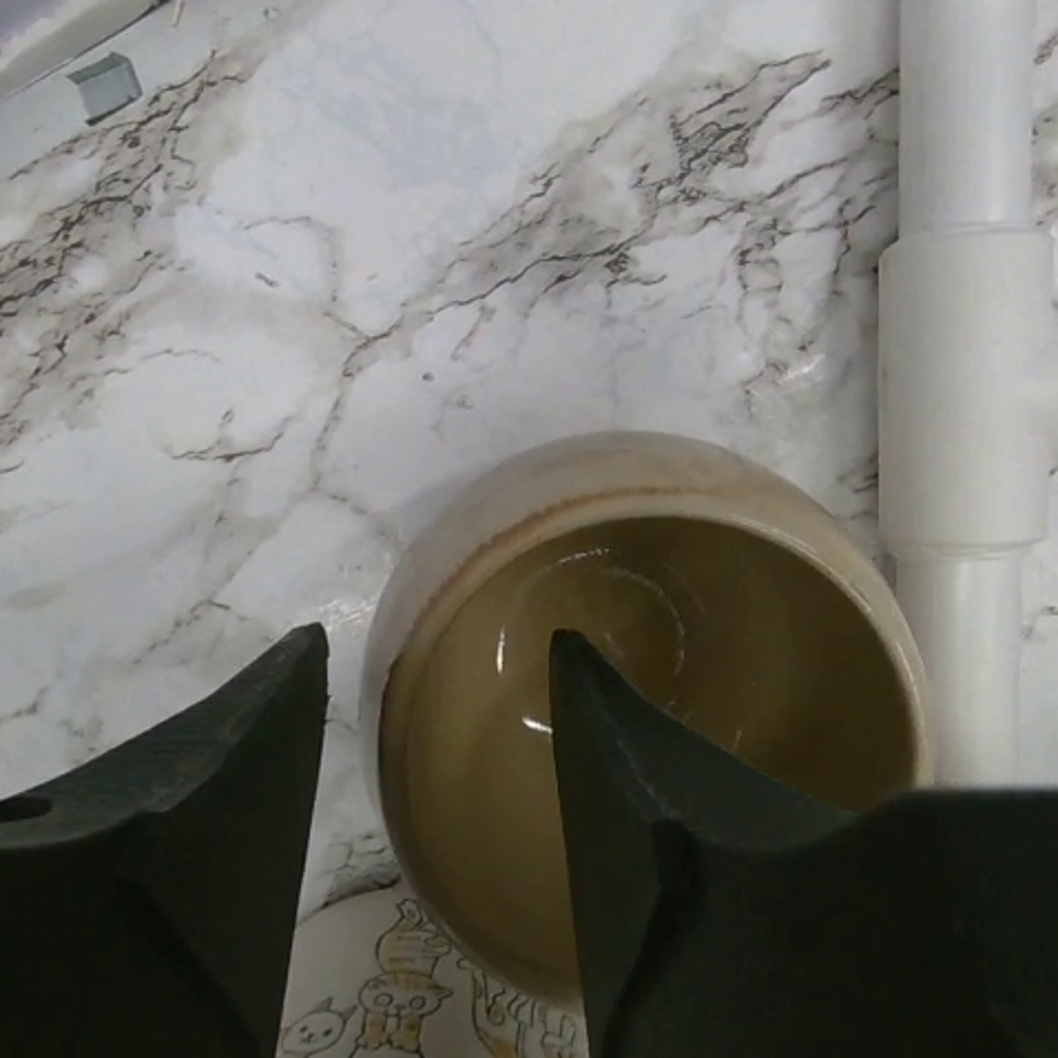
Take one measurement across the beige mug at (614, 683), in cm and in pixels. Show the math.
Real size ~ 8.5 cm
Endpoints: (388, 825), (848, 538)
Size in pixels = sqrt((848 - 388)**2 + (825 - 538)**2) = 542 px
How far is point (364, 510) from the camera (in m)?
0.22
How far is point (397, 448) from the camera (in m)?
0.22
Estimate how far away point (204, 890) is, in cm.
8.0
